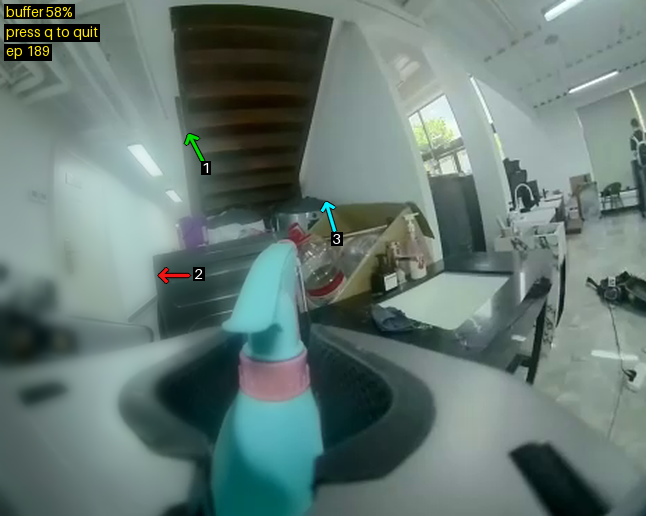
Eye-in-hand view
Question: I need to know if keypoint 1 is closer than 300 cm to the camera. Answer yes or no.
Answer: yes

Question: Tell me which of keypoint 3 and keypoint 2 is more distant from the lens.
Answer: Of the pair keypoint 3 and keypoint 2, the one farther out is keypoint 3.

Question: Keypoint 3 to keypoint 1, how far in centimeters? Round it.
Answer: The distance separating keypoint 3 and keypoint 1 is roughly 140 cm.

